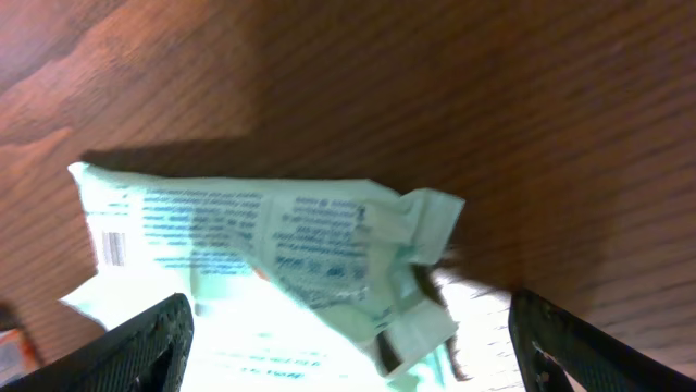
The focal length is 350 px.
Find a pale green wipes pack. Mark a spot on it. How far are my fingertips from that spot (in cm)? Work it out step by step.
Where the fingertips would meet: pixel (344, 324), depth ~ 9.5 cm
Pale green wipes pack: pixel (330, 237), depth ~ 8.7 cm
Ahead = object depth - fingertip depth = 8.7 - 9.5 = -0.8 cm
Right of the fingertips ~ -0.3 cm
Down from the fingertips ~ -2.4 cm
Distance = sqrt(ahead**2 + right**2 + down**2) = sqrt((-0.8)**2 + (-0.3)**2 + (-2.4)**2) = 2.5 cm
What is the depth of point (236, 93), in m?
0.103
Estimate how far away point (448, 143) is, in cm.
8.9
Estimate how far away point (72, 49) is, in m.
0.116
